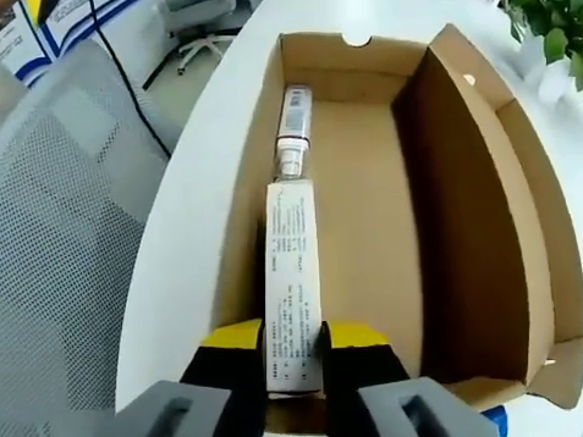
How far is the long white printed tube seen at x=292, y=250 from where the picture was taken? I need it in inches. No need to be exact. ~5 inches.
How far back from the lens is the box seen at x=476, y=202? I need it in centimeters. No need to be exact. ~14 centimeters.
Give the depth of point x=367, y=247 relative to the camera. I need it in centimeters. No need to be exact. ~20 centimeters.
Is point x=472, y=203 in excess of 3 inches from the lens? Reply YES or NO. YES.
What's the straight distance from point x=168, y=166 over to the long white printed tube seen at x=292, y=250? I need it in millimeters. ~191 millimeters.
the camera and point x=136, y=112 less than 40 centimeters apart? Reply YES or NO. YES.
